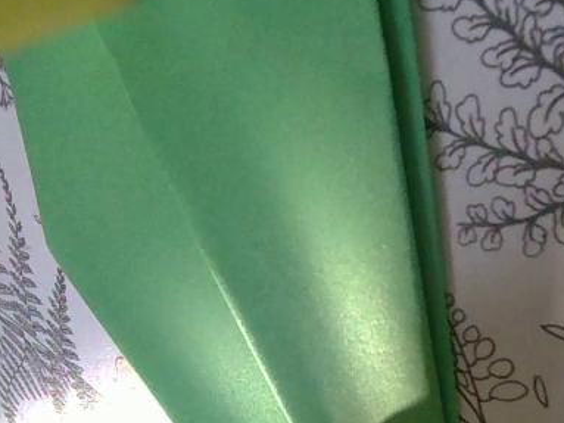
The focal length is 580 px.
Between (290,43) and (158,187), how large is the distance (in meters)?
0.039

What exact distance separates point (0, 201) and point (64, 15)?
0.086 m

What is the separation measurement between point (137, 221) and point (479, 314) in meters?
0.064

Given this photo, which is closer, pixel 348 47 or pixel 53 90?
pixel 348 47

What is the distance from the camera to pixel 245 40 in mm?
75

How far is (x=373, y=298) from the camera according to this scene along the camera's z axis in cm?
7.3

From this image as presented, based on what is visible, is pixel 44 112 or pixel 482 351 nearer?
pixel 482 351

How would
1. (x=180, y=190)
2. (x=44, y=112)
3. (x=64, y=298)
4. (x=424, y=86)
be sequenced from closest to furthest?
(x=424, y=86) < (x=180, y=190) < (x=44, y=112) < (x=64, y=298)

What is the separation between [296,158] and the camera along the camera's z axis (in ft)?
0.245

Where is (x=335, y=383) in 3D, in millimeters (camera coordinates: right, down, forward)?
(8, 25, 82)

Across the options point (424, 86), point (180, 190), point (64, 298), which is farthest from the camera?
point (64, 298)

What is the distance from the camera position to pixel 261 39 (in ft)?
0.240

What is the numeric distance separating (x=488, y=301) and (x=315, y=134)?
0.094 feet

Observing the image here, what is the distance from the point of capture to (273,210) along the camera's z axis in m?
0.080

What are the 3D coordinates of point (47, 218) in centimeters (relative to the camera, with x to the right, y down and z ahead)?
(-5.1, 0.2, 13.1)

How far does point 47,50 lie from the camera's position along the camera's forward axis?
0.110 metres

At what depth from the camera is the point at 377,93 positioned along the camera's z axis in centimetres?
6.5

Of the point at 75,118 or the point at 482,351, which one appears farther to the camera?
the point at 75,118

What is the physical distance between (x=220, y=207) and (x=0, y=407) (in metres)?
0.153

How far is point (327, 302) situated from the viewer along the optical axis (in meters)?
0.078

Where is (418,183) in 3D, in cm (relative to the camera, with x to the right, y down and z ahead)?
(1.6, -0.3, 6.6)

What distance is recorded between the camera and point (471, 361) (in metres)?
0.068
